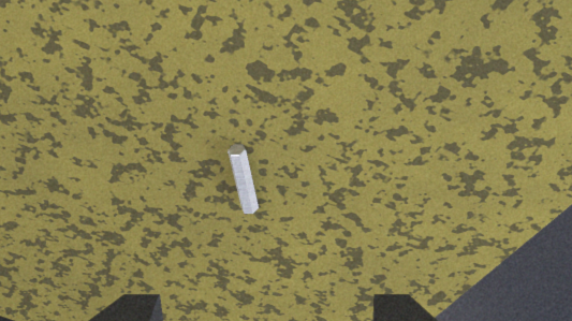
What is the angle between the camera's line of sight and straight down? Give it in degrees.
~48°
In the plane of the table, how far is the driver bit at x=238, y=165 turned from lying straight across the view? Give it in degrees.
~83°
